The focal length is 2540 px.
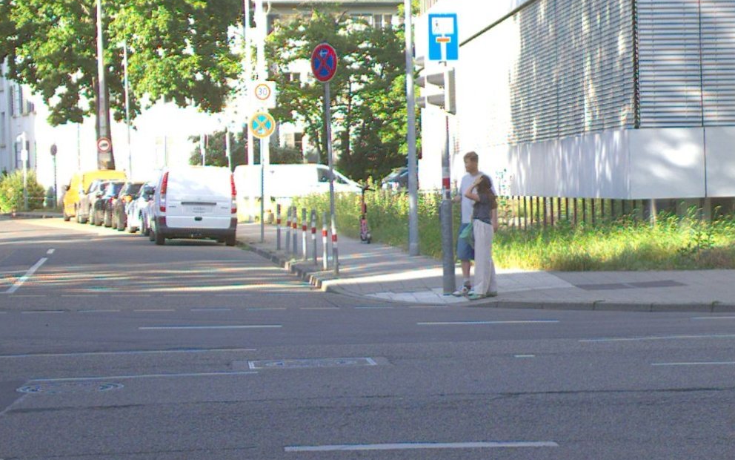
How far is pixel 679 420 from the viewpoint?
49.6 feet

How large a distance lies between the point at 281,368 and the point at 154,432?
16.2 ft

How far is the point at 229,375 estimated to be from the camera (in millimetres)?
19194

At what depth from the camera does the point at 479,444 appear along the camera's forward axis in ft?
45.9

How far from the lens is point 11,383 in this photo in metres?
19.2

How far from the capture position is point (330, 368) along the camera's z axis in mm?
19657

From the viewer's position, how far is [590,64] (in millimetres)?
50273

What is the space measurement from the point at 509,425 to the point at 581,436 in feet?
2.81

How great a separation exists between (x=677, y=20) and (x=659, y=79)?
101 centimetres

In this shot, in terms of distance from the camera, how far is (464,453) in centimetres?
1365

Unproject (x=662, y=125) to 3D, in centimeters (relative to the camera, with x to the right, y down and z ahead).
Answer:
(488, -171, 4186)

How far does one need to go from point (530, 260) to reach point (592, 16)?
13.4 meters

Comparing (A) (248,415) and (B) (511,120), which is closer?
(A) (248,415)

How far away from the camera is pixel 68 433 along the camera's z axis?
15.2 metres

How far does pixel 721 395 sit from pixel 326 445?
3.69 m

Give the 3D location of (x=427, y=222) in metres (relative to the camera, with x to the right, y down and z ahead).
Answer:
(1.21, -0.15, 51.74)

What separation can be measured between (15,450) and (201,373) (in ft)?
16.5

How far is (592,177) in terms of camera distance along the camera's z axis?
49479 millimetres

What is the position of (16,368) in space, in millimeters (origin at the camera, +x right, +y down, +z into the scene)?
(-2841, 1111, 20720)
